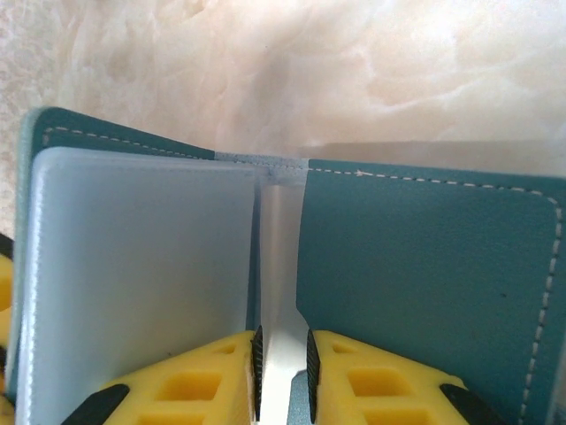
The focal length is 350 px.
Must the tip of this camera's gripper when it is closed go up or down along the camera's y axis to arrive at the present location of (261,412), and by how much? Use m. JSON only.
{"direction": "down", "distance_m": 0.031}

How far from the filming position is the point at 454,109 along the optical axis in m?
0.073

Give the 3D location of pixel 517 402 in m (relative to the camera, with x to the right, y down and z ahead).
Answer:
(0.044, 0.035, 0.065)

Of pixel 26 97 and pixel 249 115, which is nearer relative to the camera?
pixel 249 115

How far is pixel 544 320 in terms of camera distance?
61mm

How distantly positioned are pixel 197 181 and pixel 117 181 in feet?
0.073

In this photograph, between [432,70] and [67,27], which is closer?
[432,70]

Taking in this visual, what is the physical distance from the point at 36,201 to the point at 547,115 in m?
0.088

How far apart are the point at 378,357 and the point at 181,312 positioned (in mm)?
46

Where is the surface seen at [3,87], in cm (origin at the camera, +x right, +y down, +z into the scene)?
(-28.5, -13.2, 35.1)

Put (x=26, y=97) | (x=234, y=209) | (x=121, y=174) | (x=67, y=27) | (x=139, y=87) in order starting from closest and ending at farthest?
1. (x=121, y=174)
2. (x=234, y=209)
3. (x=139, y=87)
4. (x=67, y=27)
5. (x=26, y=97)

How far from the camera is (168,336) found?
7.9cm

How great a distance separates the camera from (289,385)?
107 mm

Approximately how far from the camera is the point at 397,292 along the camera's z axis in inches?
3.07

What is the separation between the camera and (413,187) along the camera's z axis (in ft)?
0.247

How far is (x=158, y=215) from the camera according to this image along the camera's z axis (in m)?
0.073

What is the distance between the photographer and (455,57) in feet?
0.238

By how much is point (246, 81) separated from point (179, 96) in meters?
0.040

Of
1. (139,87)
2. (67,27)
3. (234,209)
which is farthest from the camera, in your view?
(67,27)

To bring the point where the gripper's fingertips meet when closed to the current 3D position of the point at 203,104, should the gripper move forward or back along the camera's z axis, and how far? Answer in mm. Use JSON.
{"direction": "forward", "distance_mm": 37}

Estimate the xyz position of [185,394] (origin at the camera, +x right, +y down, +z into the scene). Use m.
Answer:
(-0.020, 0.037, 0.071)

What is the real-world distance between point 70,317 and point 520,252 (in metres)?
0.081

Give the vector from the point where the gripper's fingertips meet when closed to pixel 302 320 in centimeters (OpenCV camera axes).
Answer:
(0.5, -0.5, 0.9)

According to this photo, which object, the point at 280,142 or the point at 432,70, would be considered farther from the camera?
the point at 280,142

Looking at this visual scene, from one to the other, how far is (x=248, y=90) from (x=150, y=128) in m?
0.066

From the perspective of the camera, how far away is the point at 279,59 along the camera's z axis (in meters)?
0.105

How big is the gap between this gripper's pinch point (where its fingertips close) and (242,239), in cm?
3.2
